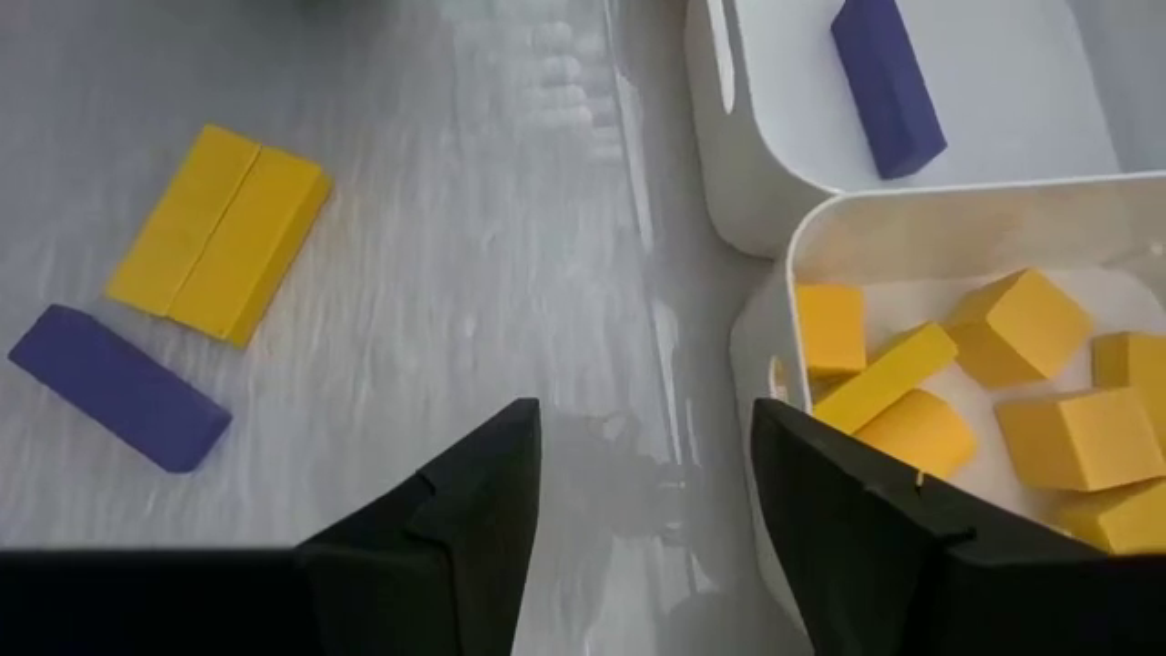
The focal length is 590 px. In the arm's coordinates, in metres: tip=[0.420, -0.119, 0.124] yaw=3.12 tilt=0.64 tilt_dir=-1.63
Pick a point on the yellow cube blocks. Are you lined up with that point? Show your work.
Yellow cube blocks: at (1079, 443)
Where the gripper would land if it went straight down: (597, 463)
Error right in the picture ≈ 0.161 m
Error up in the picture ≈ 0.005 m
Picture right, in the arm's axes = (cos(yaw), sin(yaw)) = (cos(3.12), sin(3.12)) = (-1.000, 0.022)
Picture up, in the arm's axes = (-sin(yaw), cos(yaw)) = (-0.022, -1.000)
Move = error right × picture right + error up × picture up = 0.161 × (-1.000, 0.022) + 0.005 × (-0.022, -1.000) = (-0.161, -0.001) m
Goal = tip + move = (0.420, -0.119) + (-0.161, -0.001) = (0.259, -0.120) m
Length of the move = √((-0.161)² + (-0.001)²) = 0.161 m
Lined up (within 0.02 m)? 0.161 ≥ 0.02, so no
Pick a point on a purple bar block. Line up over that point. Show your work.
Purple bar block: at (119, 387)
Where the gripper would land if it went straight down: (597, 463)
Error right in the picture ≈ -0.175 m
Error up in the picture ≈ 0.024 m
Picture right, in the arm's axes = (cos(yaw), sin(yaw)) = (cos(3.12), sin(3.12)) = (-1.000, 0.022)
Picture up, in the arm's axes = (-sin(yaw), cos(yaw)) = (-0.022, -1.000)
Move = error right × picture right + error up × picture up = -0.175 × (-1.000, 0.022) + 0.024 × (-0.022, -1.000) = (0.174, -0.028) m
Goal = tip + move = (0.420, -0.119) + (0.174, -0.028) = (0.594, -0.147) m
Length of the move = √(0.174² + (-0.028)²) = 0.176 m
Lined up before the move (within 0.02 m)? 0.176 ≥ 0.02, so no
